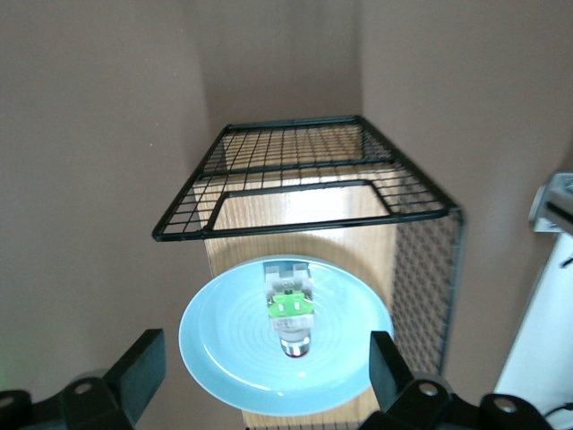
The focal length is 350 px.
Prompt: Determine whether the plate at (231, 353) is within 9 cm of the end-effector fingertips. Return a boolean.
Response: False

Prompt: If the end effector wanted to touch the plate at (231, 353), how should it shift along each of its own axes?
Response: Left: 4.5 cm, down: 8.0 cm, forward: 15.9 cm

